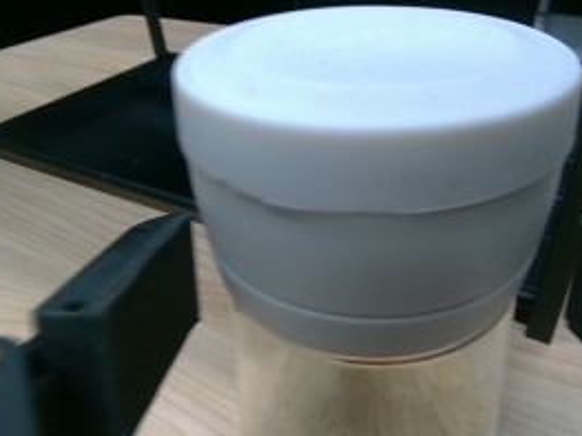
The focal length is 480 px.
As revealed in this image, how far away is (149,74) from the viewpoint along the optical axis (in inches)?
16.06

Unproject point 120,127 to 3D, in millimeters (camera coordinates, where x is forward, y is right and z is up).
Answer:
(324, -110, 59)

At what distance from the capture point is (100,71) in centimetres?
42.7

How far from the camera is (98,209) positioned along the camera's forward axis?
0.844 ft

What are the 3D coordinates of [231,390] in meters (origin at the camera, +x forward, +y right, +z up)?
(0.171, -0.020, -0.060)

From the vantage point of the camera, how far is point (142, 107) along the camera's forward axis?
35.0 cm

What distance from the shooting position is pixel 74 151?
11.76 inches

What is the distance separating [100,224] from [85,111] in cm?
13.5

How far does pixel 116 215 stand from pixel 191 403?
119 mm

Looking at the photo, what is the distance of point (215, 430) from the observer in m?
0.16

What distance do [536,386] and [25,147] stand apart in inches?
11.82

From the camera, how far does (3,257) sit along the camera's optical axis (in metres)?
0.23

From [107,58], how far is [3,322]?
0.32 m

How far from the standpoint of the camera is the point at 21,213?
10.16 inches

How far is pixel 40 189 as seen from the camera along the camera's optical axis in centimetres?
27.6

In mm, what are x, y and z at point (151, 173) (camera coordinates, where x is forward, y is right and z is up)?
(272, -75, 24)

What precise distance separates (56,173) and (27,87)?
0.16 meters

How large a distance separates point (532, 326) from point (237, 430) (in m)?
0.11
